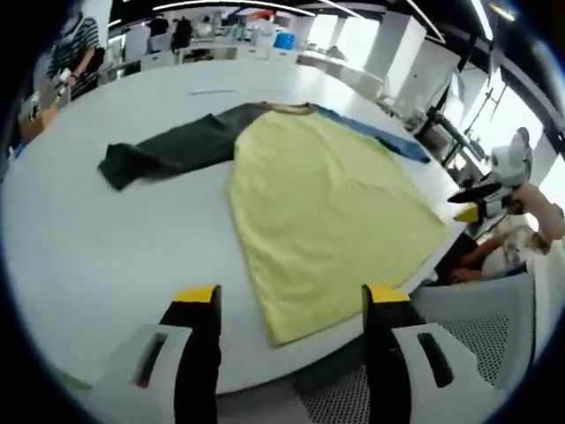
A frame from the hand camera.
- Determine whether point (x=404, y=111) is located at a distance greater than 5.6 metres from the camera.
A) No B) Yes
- A)
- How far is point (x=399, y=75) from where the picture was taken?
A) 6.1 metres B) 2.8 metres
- B)
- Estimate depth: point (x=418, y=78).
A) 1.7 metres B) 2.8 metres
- B)
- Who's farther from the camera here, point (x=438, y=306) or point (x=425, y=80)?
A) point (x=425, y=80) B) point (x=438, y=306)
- A)
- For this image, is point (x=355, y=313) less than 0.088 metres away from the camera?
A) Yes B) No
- B)
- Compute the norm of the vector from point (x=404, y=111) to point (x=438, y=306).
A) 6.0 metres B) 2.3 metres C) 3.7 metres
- C)
